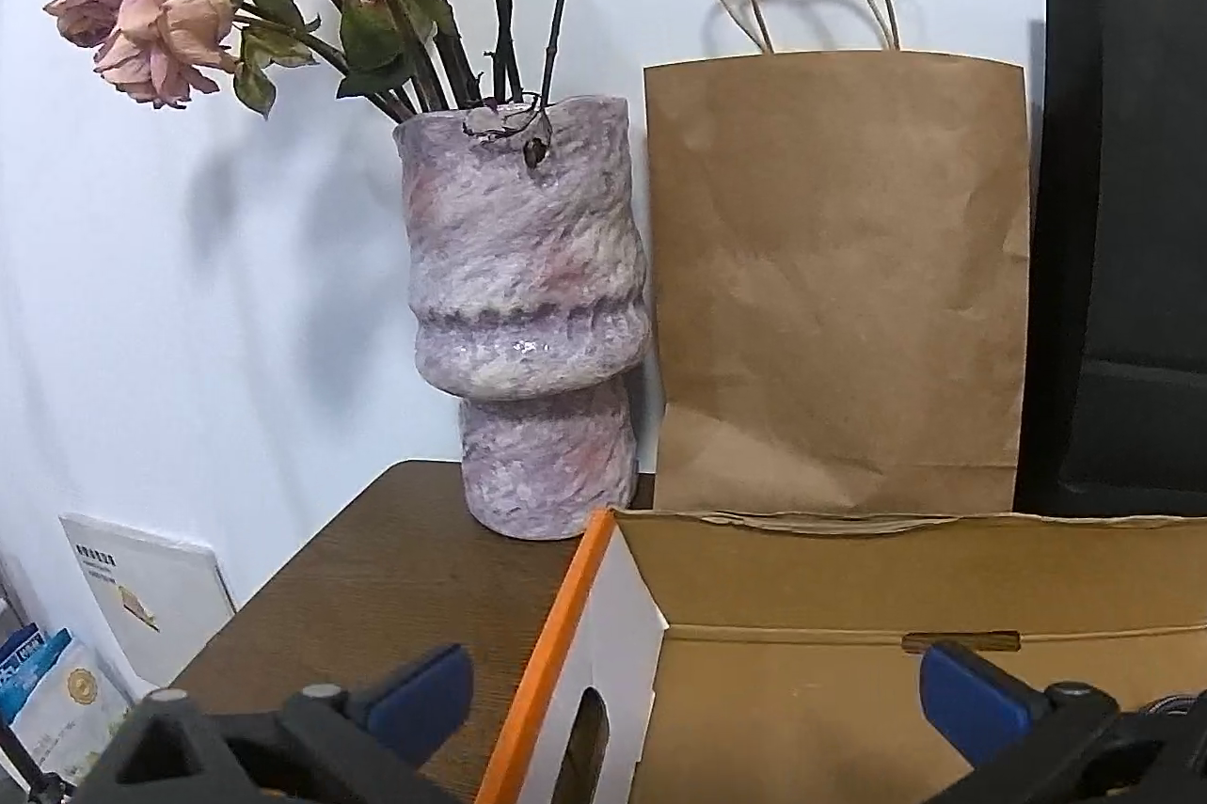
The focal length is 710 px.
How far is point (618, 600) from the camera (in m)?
0.276
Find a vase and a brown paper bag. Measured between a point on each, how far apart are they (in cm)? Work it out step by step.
Vase: at (526, 260), depth ≈ 31.3 cm
Brown paper bag: at (840, 205), depth ≈ 33.1 cm
Difference across the image ≈ 15.6 cm
Depth difference = 33.1 - 31.3 = 1.8 cm
Straight-line distance = √(difference across the image² + depth difference²) = √(15.6² + 1.8²) = 15.7 cm
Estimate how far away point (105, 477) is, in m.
0.666
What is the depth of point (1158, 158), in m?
0.241
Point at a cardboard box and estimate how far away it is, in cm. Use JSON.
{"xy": [740, 654], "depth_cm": 31.0}
